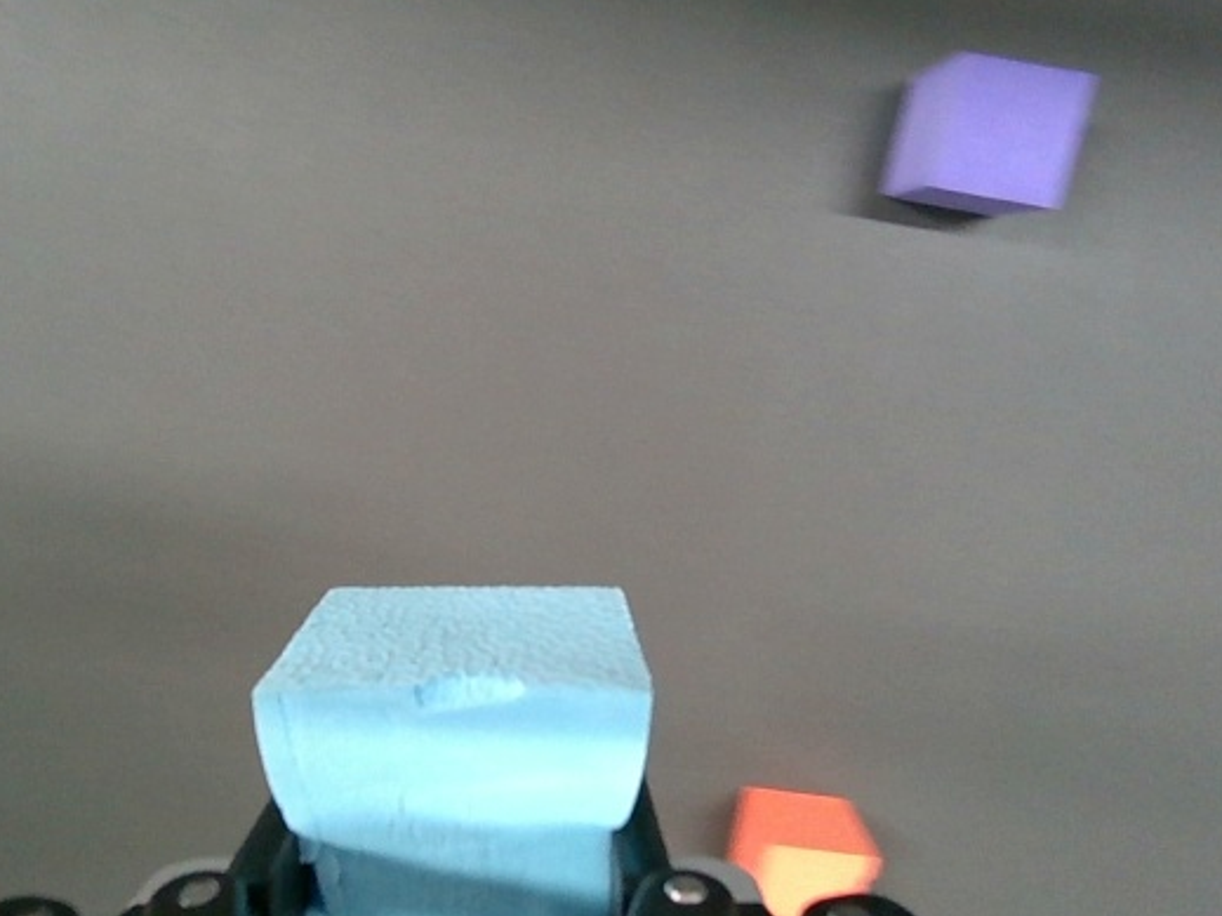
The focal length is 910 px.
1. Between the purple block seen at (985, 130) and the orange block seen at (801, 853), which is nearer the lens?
The purple block.
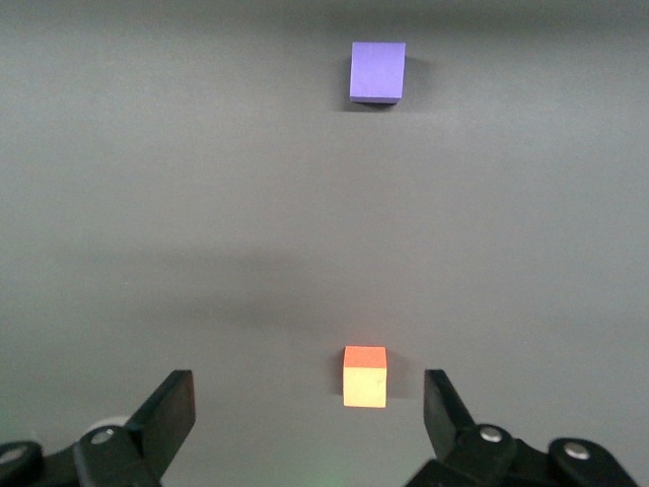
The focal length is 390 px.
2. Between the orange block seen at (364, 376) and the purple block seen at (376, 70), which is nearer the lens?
The purple block.
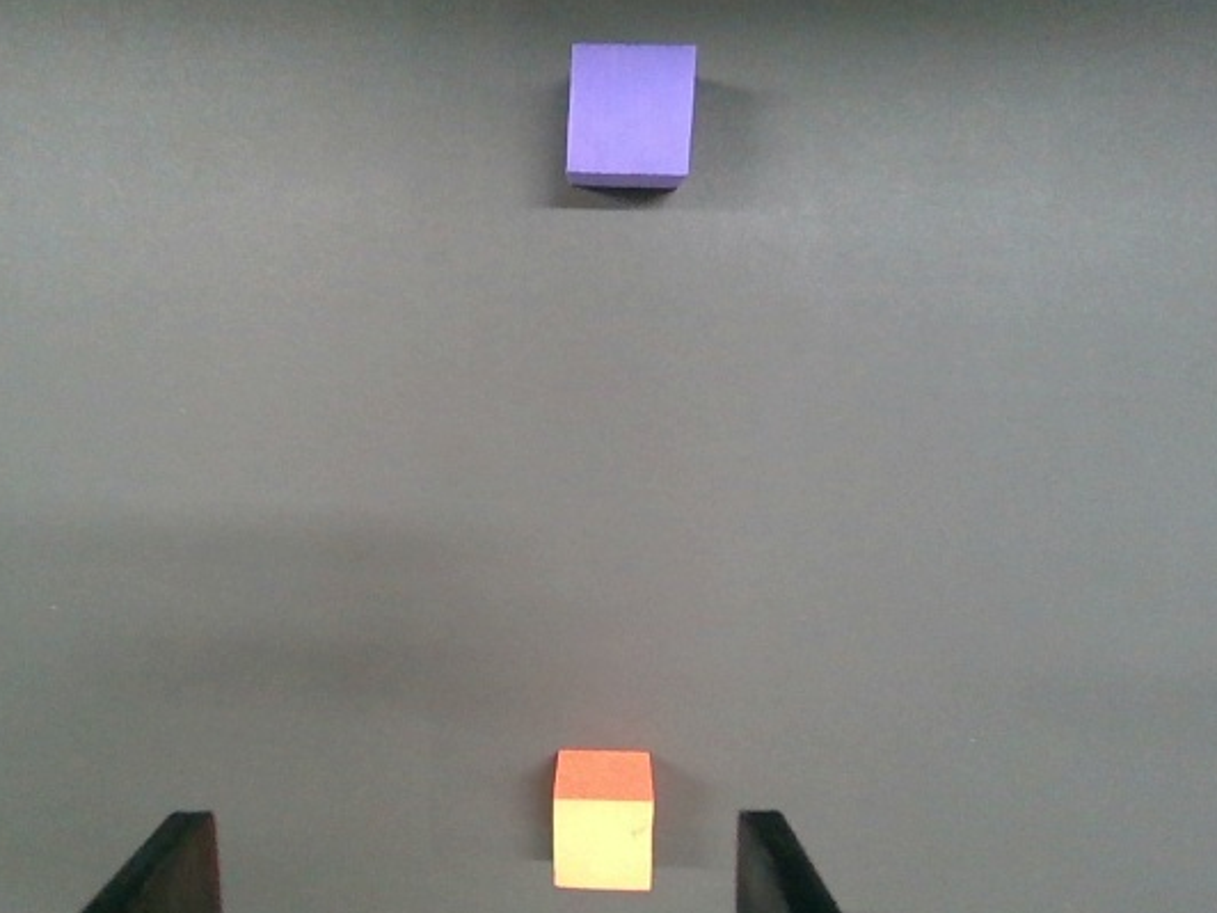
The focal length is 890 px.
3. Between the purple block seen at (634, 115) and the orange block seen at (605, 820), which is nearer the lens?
The purple block.
